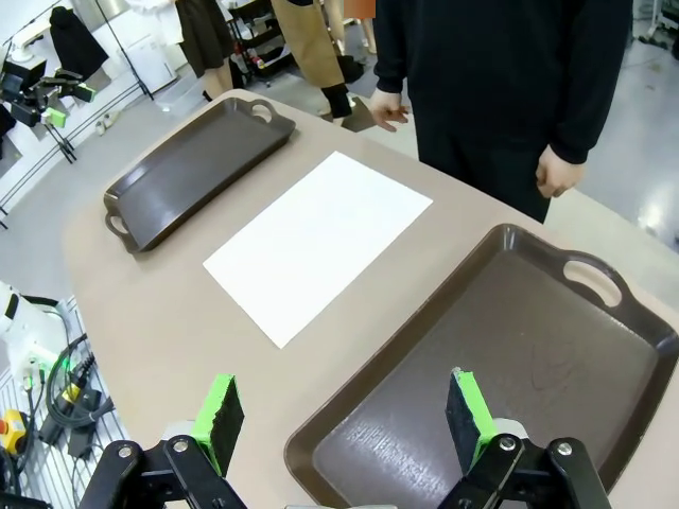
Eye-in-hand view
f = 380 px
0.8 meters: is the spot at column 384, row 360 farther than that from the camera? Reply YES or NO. NO.
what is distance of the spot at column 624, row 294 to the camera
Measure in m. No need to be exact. Approximately 0.36 meters.
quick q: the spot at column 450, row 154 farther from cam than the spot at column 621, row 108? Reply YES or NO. NO.
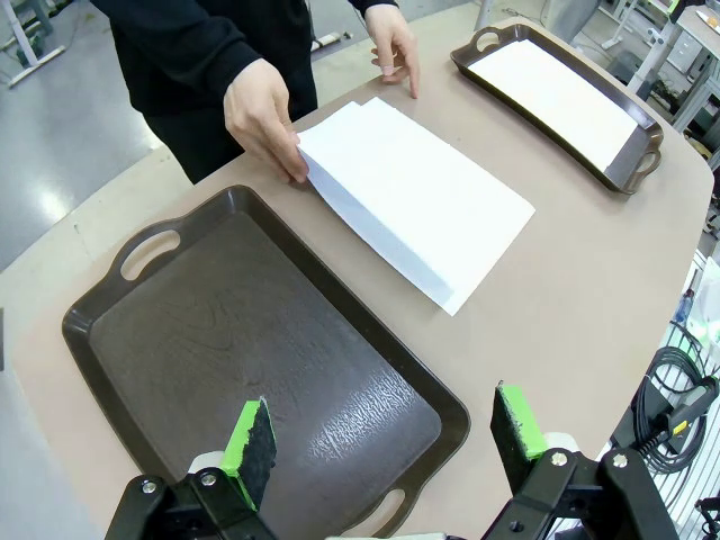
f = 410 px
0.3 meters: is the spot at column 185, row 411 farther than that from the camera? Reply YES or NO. YES.
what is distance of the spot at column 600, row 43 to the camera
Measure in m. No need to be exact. Approximately 2.30 meters.
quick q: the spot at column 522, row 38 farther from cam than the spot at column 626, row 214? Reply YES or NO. YES.
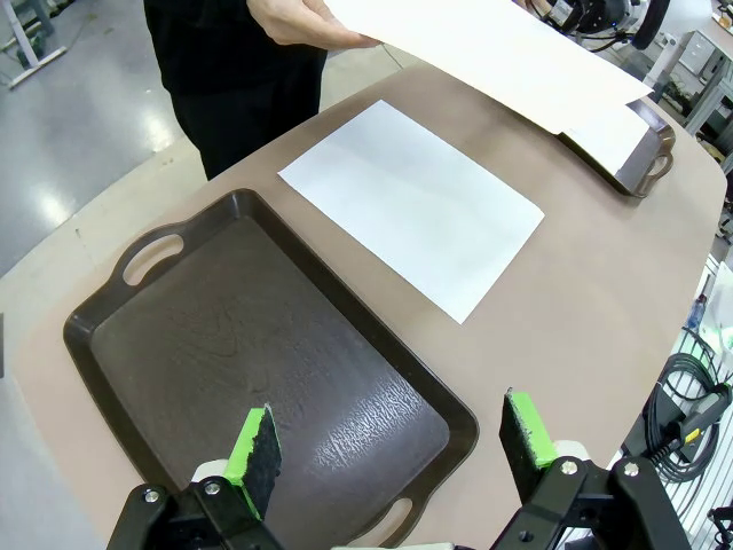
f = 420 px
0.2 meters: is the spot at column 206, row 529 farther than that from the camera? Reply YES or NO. NO.
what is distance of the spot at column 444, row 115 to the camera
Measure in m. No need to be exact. Approximately 0.59 meters.
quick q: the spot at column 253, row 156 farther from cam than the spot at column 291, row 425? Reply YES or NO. YES.
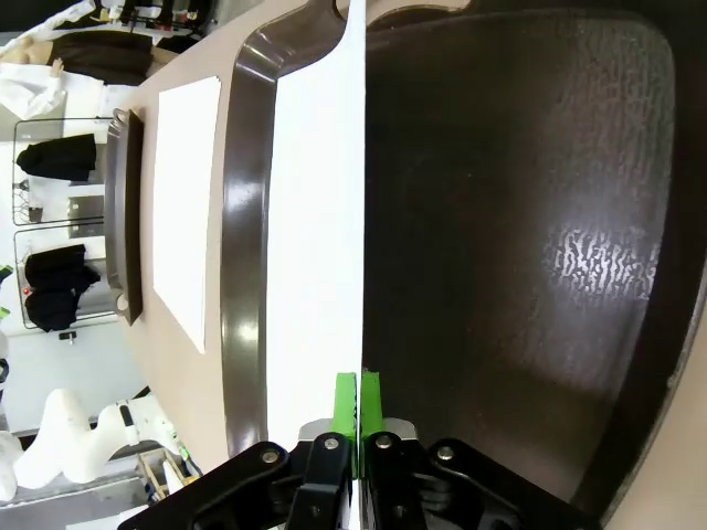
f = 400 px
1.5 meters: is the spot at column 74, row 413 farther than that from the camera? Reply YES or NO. NO.
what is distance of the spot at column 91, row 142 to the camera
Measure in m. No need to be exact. Approximately 3.23 meters.
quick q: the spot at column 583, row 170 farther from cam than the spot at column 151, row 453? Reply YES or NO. NO.
